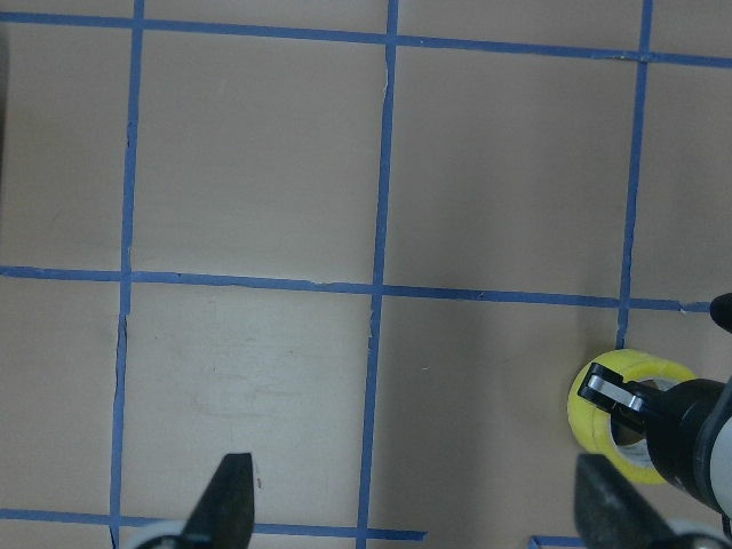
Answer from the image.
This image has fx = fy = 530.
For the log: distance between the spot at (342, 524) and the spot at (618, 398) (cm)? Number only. 29.0
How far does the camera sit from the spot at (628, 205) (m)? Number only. 0.510
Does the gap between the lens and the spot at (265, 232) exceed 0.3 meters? yes
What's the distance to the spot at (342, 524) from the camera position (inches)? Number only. 20.2
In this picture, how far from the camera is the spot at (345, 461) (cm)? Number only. 51.2
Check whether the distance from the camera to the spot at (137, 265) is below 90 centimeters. yes
